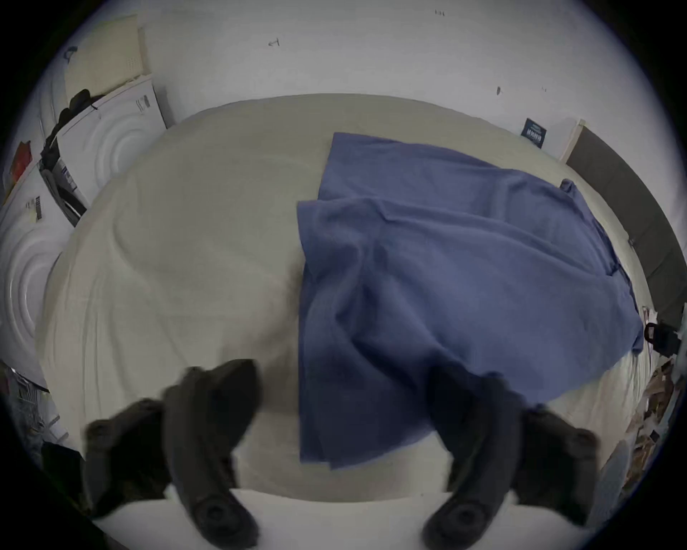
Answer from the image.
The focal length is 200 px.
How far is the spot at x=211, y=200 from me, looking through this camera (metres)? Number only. 0.178
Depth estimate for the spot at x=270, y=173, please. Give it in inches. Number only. 7.9
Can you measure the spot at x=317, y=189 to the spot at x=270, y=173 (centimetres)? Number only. 6.9
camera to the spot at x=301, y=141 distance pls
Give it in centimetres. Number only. 25.1
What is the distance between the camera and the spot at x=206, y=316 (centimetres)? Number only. 11.7
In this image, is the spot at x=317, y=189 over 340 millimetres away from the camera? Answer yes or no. no
